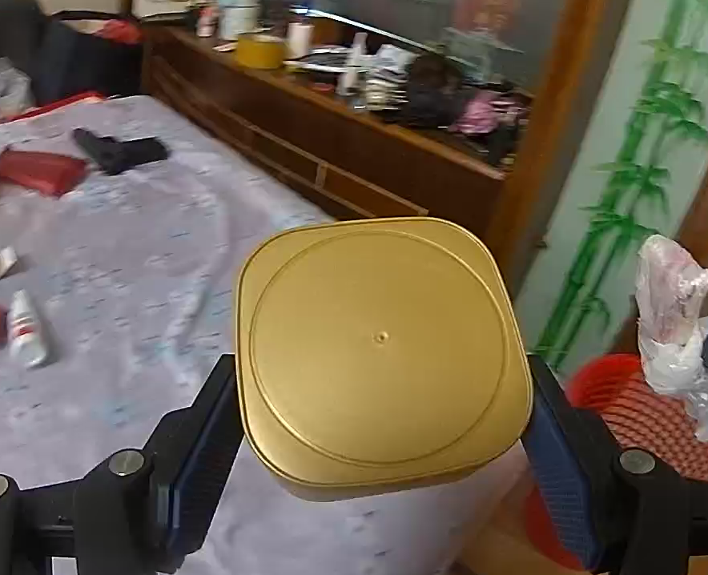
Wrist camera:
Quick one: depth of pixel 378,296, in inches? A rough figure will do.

About 4 in

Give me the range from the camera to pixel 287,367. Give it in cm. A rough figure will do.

About 10 cm

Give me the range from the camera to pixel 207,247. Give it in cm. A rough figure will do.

About 54 cm

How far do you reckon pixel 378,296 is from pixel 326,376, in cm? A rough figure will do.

About 2 cm

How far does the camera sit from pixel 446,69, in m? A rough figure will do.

About 0.77 m

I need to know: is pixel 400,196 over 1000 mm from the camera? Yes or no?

No

